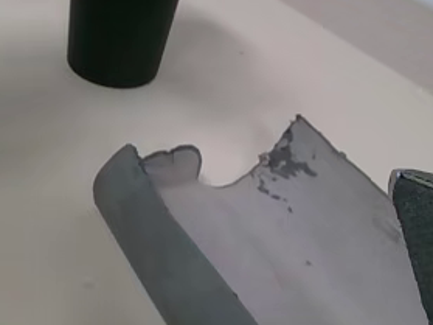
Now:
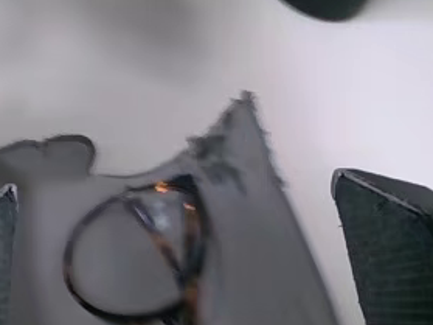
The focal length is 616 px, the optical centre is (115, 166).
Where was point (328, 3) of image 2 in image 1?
[126, 75]
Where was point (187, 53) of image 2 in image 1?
[16, 132]
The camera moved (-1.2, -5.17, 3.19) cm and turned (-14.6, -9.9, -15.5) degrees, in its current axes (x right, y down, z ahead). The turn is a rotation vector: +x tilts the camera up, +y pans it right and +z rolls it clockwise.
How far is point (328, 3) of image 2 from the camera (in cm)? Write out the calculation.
Same point in image 1: (126, 75)
Lens distortion: small
With the camera's turn undone = (126, 75) rotated by (14.6, 9.9, 15.5) degrees = (287, -76)
Parallax in y = -76 - 3 = -79 px
Pixels from centre = -76 - 166 = -242 px
Depth = (focal length × move down - pixels from centre × move ahead) / parallax = (616 × (-5.17) - (-242) × 3.19) / (-79) = (-3184.72 - (-771.98)) / (-79) = -2412.74 / (-79) = 30.5 cm
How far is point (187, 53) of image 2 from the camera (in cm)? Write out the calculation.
Same point in image 1: (16, 132)
Lens distortion: small
With the camera's turn undone = (16, 132) rotated by (14.6, 9.9, 15.5) degrees = (155, -41)
Parallax in y = -41 - 53 = -94 px
Pixels from centre = -41 - 166 = -207 px
Depth = (focal length × move down - pixels from centre × move ahead) / parallax = (616 × (-5.17) - (-207) × 3.19) / (-94) = (-3184.72 - (-660.33)) / (-94) = -2524.39 / (-94) = 26.9 cm
